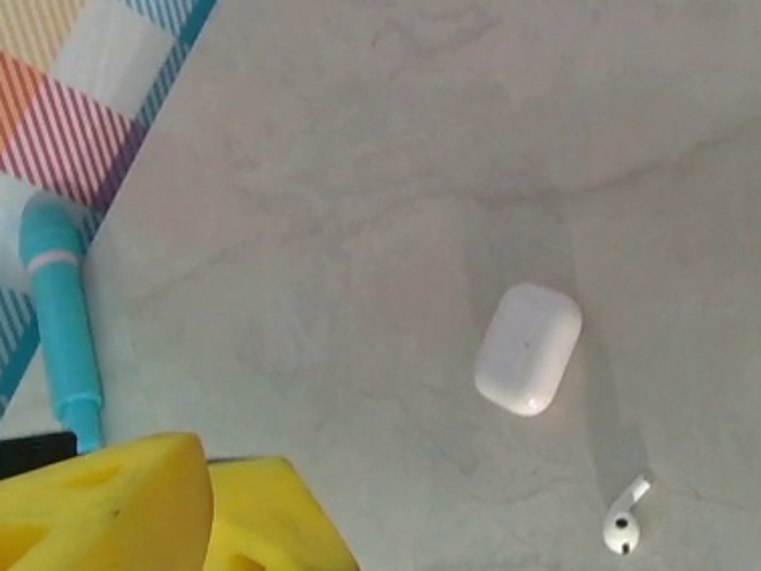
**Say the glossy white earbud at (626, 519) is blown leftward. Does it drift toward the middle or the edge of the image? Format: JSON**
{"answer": "the middle"}

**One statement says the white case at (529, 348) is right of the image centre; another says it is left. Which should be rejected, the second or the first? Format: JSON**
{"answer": "the second"}

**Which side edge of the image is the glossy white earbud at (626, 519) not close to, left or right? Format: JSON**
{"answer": "left"}

